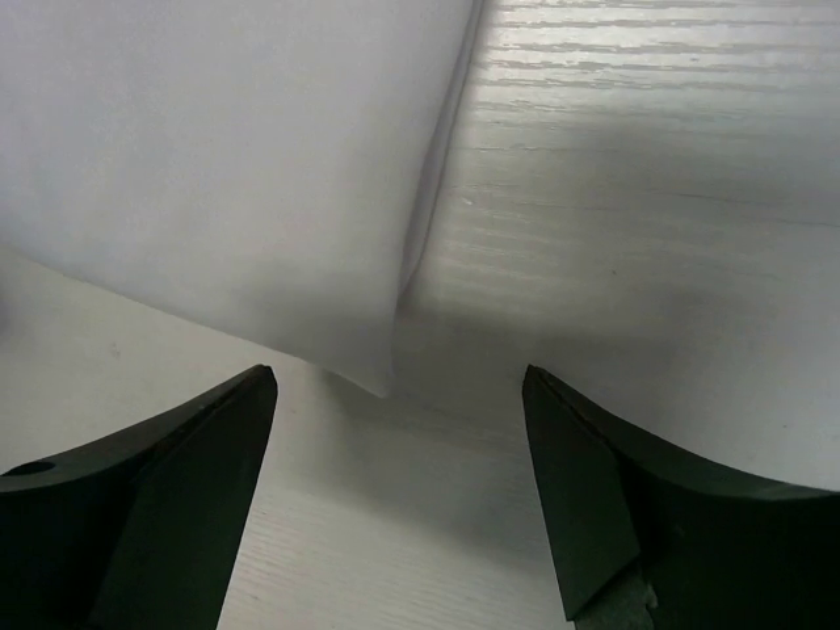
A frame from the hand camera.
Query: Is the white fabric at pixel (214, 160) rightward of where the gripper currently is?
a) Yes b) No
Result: b) No
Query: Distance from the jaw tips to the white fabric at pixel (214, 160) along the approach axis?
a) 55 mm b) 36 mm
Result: a) 55 mm
